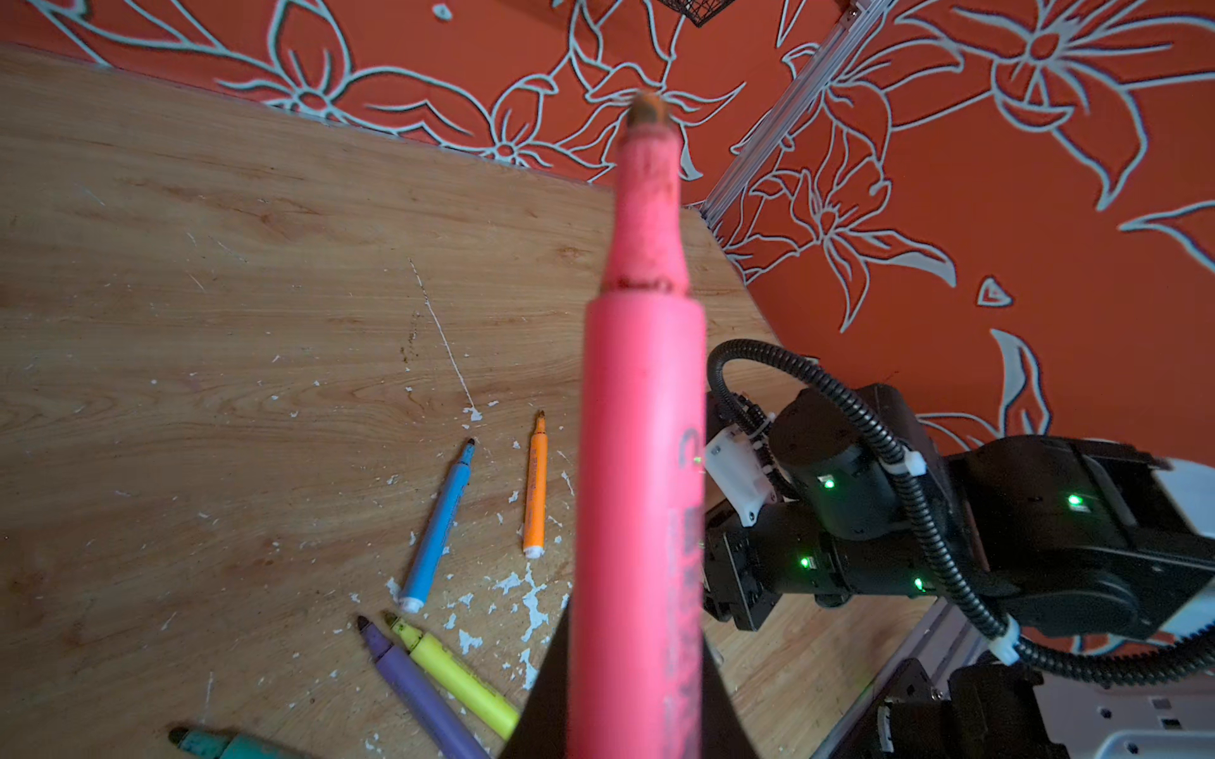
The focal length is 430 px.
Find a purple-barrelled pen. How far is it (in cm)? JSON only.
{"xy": [432, 713], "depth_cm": 25.0}
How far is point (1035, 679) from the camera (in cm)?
32.8
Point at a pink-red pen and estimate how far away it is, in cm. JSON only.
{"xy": [643, 370], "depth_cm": 4.6}
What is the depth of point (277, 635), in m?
0.244
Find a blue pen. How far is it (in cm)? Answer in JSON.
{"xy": [415, 591], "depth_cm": 27.7}
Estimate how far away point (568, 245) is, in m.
0.582
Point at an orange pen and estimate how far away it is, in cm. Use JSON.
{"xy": [538, 467], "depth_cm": 37.1}
